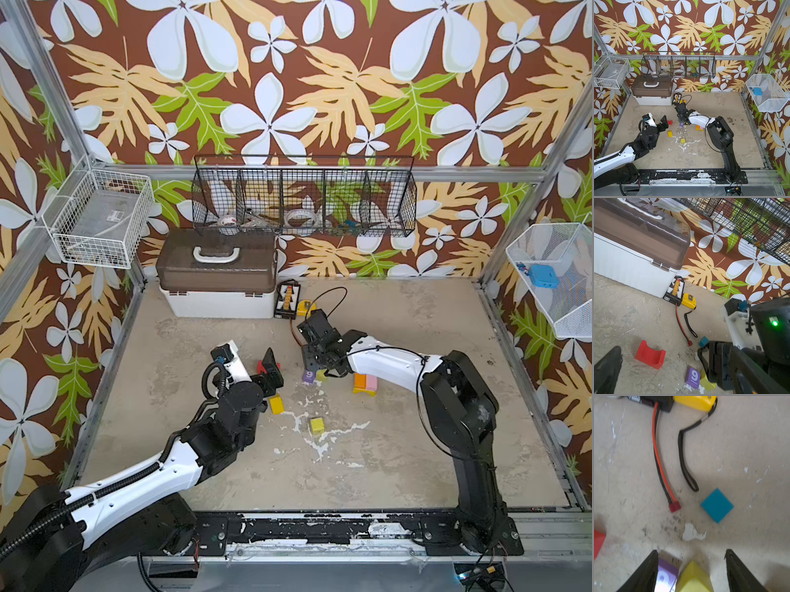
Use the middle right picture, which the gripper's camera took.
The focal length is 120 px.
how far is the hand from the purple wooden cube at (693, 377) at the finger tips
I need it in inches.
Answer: 9.5
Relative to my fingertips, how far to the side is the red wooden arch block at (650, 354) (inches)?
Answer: 2.2 to the left
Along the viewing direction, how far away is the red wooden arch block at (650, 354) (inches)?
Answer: 10.9
